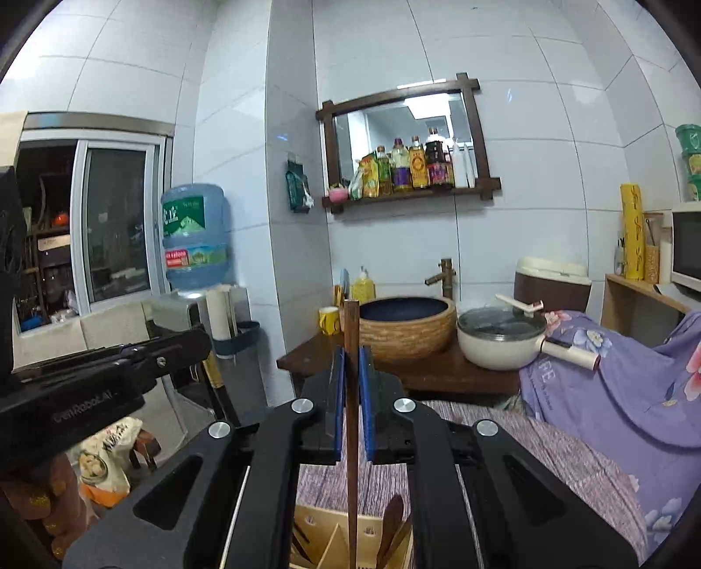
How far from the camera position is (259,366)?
3.425ft

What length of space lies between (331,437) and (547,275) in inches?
34.81

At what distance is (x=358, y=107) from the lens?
41.05 inches

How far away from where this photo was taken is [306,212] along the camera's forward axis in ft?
3.42

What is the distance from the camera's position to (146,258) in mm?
904

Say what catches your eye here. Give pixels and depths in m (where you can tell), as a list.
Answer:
- wall tiles (526, 53)
- plain brown chopstick (352, 438)
- basin (408, 324): 0.731 m
- cloth (622, 372)

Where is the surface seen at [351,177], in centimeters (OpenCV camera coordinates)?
(0.6, -48.3, 118.2)

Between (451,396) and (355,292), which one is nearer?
(451,396)

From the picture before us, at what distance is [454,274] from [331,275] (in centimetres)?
56.2

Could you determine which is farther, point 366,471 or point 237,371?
point 237,371

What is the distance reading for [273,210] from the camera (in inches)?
35.90

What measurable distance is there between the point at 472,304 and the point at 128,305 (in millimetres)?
1400

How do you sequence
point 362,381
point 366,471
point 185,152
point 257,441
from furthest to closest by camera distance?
point 185,152 → point 366,471 → point 362,381 → point 257,441

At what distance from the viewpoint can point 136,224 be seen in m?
0.88

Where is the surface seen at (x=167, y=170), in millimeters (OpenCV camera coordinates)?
(-826, -509, 936)

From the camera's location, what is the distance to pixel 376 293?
3.937ft

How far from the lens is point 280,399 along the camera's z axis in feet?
3.39

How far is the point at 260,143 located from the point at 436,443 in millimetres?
1036
